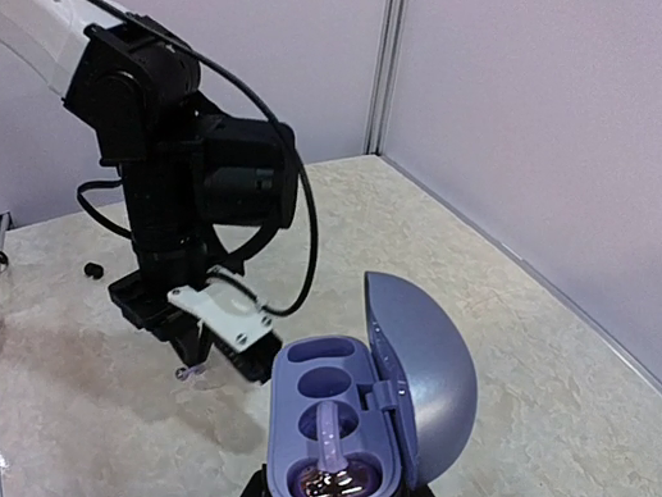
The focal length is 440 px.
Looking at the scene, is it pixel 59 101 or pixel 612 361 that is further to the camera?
pixel 59 101

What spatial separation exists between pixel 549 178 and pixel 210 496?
22.98 inches

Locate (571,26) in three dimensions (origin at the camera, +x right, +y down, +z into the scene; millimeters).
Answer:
(324, -303, 477)

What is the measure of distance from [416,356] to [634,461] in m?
0.47

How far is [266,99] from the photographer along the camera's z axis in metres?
0.75

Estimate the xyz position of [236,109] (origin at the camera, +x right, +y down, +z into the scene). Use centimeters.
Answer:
(-16.5, -24.4, 72.8)

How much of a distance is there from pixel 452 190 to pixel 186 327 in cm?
57.2

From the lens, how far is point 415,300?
0.10 m

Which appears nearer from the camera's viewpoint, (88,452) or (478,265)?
(88,452)

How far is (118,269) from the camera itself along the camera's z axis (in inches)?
20.63

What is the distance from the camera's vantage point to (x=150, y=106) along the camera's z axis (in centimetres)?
23.1

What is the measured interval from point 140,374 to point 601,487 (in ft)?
1.59

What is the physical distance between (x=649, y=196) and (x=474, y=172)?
30.9 cm

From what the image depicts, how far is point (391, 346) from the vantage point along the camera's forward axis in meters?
0.09

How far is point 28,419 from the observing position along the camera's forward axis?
334 millimetres

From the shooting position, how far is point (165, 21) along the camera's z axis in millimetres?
578

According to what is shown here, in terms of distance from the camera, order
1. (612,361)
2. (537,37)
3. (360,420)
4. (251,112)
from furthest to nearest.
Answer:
(251,112) → (537,37) → (612,361) → (360,420)

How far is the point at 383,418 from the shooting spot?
0.291 feet

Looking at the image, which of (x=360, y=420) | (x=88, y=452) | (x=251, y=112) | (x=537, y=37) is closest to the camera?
(x=360, y=420)

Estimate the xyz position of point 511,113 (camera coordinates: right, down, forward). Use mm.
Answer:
(275, -208, 609)

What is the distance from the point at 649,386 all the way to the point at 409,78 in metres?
0.66

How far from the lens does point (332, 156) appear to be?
90.1cm

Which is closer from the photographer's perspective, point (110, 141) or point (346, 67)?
point (110, 141)
